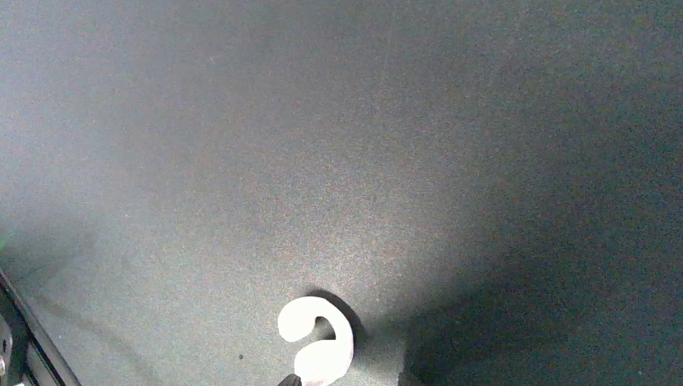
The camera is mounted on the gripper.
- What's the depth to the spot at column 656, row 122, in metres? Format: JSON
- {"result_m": 0.077}
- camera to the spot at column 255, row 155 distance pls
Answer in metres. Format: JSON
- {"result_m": 0.137}
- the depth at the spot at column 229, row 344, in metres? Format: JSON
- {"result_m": 0.150}
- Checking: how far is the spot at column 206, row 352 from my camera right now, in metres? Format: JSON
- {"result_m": 0.158}
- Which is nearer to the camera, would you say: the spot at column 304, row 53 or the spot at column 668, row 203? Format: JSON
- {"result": "spot at column 668, row 203"}
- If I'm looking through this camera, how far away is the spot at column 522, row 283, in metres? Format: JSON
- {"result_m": 0.092}
